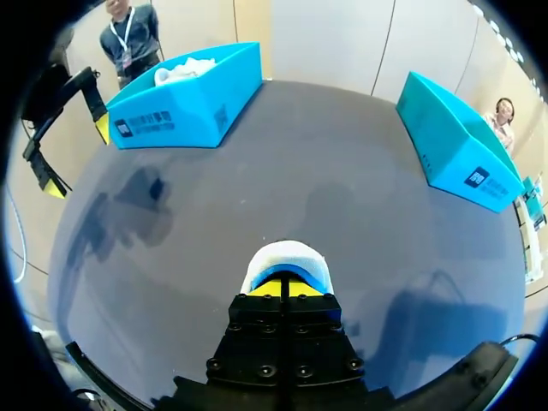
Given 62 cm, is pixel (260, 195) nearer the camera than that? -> yes
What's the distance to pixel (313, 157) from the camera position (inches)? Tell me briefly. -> Measured from the camera, pixel (313, 157) is 11 in away.
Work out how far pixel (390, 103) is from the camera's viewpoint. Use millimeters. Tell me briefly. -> The z-distance from the camera to pixel (390, 103) is 418 mm.
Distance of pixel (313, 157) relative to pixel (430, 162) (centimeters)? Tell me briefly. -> Straight-line distance, pixel (430, 162) to pixel (313, 157): 24 cm.
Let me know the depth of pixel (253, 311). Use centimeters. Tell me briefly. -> Pixel (253, 311) sits 7 cm from the camera.
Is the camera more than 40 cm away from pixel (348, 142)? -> no
